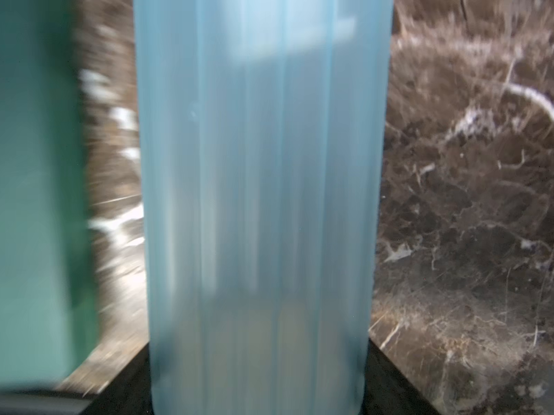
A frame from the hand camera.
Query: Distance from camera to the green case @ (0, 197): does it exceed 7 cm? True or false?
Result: true
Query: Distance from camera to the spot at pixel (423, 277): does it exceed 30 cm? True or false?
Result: false
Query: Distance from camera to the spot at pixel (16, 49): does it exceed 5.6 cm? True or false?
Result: true
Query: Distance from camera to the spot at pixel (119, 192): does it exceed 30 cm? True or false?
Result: false
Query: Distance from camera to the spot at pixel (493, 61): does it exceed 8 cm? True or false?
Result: true
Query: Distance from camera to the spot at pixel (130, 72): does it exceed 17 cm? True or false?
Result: false
